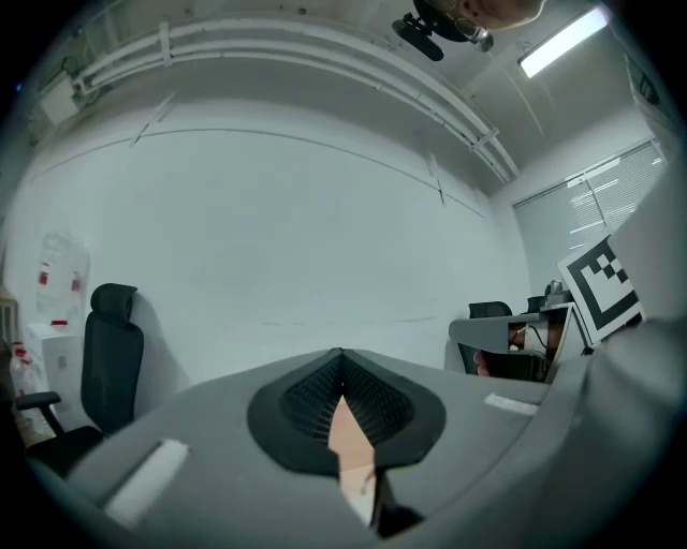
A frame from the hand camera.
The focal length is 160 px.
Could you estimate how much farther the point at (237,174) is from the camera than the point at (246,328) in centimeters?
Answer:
roughly 10.2cm
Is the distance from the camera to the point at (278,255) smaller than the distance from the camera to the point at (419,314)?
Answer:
yes
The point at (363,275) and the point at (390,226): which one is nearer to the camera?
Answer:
the point at (363,275)
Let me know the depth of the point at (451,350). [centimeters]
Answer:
roughly 94.4cm
